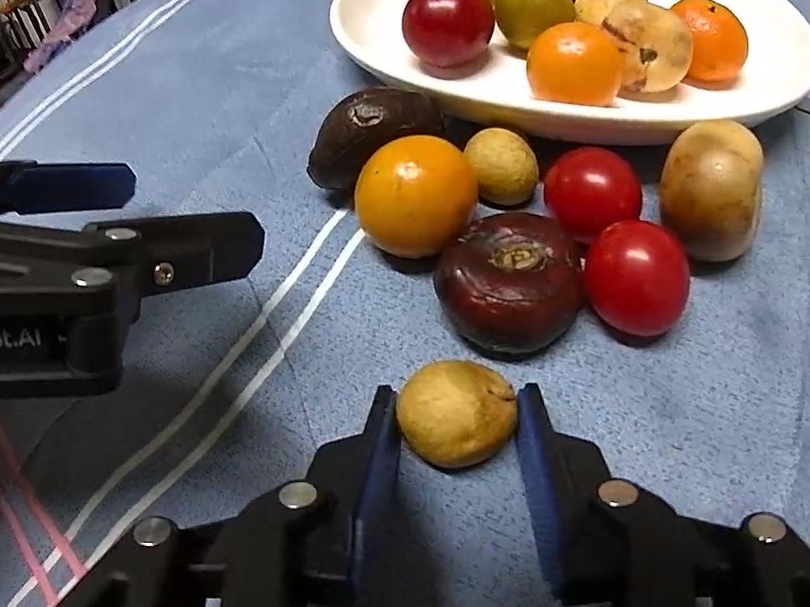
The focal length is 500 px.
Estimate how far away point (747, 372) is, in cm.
12.5
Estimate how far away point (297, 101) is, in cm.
22.2
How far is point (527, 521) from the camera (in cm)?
10.8
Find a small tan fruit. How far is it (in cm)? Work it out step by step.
Pixel: (455, 412)
Edges: (416, 452), (496, 372)
Apparent span = √((496 − 416)² + (452 − 372)²) = 113 px
Physical span ≈ 2.6 cm
Depth = focal length × physical span / apparent span = 500 × 2.6 / 113 = 11.5 cm
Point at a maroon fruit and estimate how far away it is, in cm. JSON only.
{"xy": [508, 283], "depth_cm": 12.7}
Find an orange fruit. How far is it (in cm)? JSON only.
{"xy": [572, 63], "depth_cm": 16.5}
